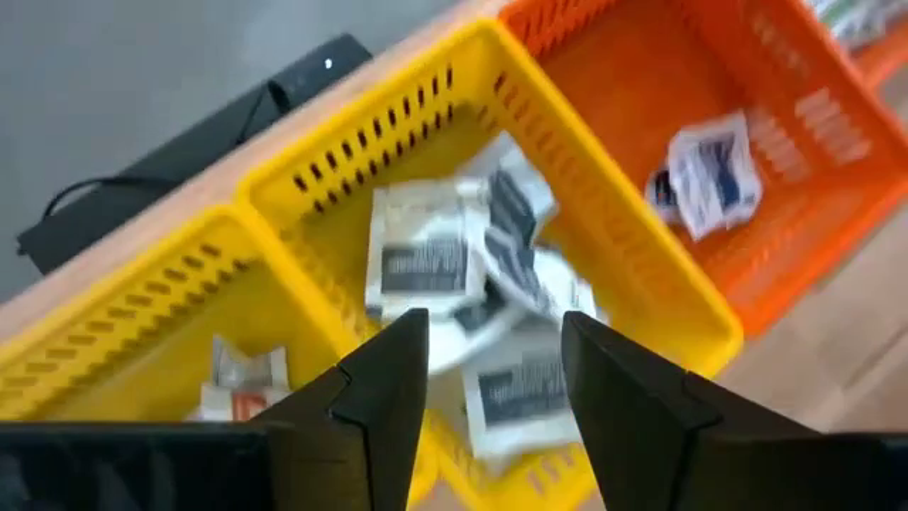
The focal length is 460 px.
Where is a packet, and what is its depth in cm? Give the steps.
Pixel: (714, 178)
Edges: (699, 125), (730, 227)
Size in pixels = sqrt((730 - 699)^2 + (227 - 125)^2) = 107 px
True size ≈ 5.2 cm
Depth = focal length * true size / size in pixels = 460 * 5.2 / 107 = 22.4 cm
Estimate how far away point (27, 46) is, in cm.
80.1
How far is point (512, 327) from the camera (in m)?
0.172
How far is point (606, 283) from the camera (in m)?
0.204
